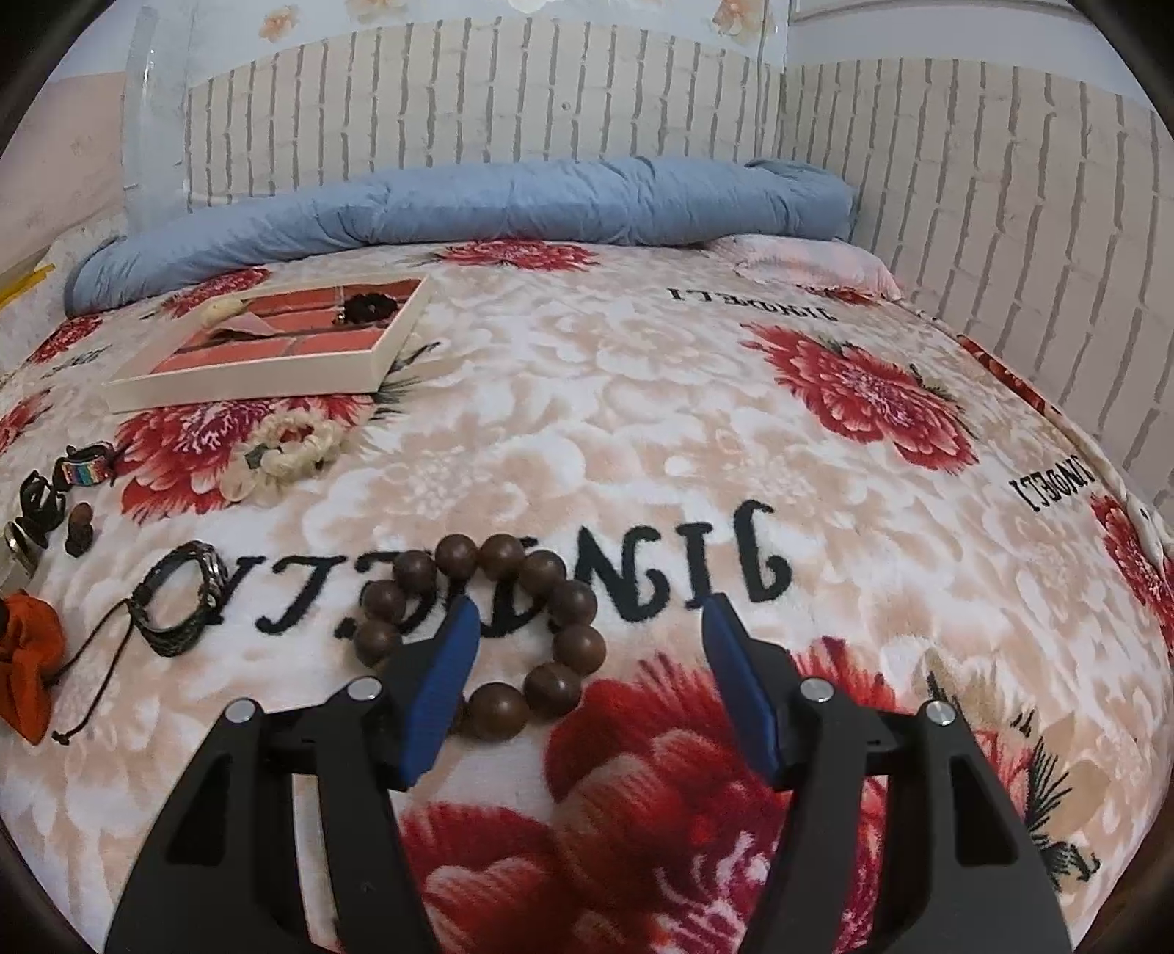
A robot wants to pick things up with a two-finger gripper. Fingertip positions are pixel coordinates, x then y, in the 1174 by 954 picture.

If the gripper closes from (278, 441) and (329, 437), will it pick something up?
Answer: No

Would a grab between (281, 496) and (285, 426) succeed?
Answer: Yes

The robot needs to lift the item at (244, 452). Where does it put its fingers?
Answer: [[326, 413], [329, 484]]

